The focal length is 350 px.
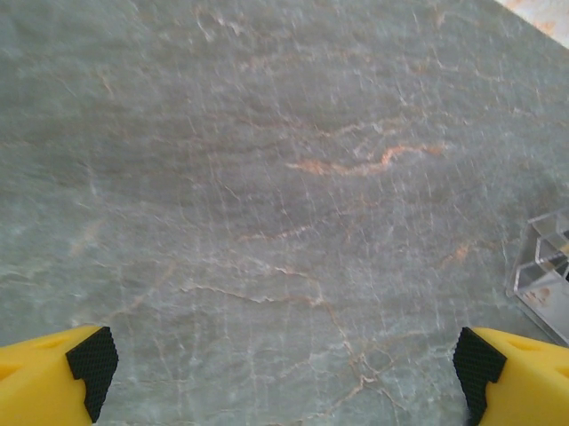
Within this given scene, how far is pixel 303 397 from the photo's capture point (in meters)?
0.232

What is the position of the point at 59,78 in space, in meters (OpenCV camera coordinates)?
(-0.136, -0.083, 0.213)

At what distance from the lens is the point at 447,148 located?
0.343m

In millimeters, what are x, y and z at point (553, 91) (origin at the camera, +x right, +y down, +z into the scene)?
(355, -159, 451)

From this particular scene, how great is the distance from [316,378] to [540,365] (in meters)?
0.192

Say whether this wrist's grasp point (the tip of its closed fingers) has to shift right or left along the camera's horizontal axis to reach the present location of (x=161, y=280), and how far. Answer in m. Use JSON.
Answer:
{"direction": "left", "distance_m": 0.073}

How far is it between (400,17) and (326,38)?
4.17 inches

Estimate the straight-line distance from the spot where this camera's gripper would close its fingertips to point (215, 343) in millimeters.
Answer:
138

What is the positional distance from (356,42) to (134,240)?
26.2 cm

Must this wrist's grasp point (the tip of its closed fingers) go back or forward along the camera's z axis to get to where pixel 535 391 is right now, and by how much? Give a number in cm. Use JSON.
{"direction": "back", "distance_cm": 2.8}

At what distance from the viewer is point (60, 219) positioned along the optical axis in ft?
0.647

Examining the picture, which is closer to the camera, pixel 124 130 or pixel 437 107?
pixel 124 130

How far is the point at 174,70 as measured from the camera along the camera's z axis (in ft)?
0.802

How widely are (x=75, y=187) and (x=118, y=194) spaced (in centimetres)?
2.4

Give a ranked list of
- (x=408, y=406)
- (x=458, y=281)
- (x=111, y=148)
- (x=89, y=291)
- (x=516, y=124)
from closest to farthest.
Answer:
(x=89, y=291)
(x=111, y=148)
(x=408, y=406)
(x=458, y=281)
(x=516, y=124)

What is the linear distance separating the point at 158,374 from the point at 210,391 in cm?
3.3

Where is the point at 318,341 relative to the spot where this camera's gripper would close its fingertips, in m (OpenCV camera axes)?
(0.026, 0.055, 0.152)

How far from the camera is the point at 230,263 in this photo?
232 mm

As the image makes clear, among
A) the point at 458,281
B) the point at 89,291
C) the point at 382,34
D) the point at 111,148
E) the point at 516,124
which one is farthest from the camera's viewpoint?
the point at 516,124

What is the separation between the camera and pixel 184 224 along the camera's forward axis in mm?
225

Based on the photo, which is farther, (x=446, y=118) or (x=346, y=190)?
(x=446, y=118)

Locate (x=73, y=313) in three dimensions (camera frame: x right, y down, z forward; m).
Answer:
(-0.114, 0.055, 0.190)

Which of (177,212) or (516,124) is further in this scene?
(516,124)

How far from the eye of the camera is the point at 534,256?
13.33 inches

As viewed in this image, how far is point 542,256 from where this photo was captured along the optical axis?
0.333 metres

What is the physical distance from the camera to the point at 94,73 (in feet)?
0.728

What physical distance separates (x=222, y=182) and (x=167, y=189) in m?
0.037
